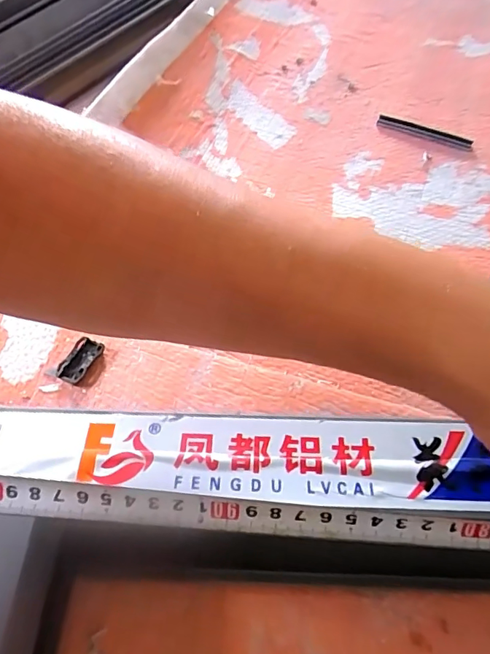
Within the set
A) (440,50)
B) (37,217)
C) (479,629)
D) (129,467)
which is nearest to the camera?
(37,217)

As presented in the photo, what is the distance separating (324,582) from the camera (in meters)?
0.231

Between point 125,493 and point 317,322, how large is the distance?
4.37 inches

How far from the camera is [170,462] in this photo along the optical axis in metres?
0.204

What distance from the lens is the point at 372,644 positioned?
22.8 centimetres

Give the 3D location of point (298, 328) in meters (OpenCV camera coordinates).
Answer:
(0.016, 0.001, 0.143)

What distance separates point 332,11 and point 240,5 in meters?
0.115

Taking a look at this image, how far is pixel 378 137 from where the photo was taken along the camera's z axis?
0.457 meters

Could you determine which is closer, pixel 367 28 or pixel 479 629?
pixel 479 629

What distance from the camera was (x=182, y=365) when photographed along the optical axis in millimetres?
316

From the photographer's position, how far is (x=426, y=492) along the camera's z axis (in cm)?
19.5

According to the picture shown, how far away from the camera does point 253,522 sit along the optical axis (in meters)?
0.189

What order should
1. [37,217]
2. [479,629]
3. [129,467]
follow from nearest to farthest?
[37,217]
[129,467]
[479,629]

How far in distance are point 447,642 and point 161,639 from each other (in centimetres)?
13.9

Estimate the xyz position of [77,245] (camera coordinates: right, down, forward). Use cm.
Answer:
(-5.4, -2.6, 15.2)

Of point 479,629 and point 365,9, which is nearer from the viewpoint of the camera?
point 479,629

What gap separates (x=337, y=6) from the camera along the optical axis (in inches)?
23.56

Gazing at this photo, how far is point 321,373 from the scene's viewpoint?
1.016 feet

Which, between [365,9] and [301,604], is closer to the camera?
[301,604]

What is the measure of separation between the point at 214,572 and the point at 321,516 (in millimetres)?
82

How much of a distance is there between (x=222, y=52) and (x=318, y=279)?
18.57 inches

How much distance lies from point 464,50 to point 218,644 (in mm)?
623

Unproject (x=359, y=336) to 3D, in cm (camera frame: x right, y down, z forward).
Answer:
(3.3, 0.3, 13.6)
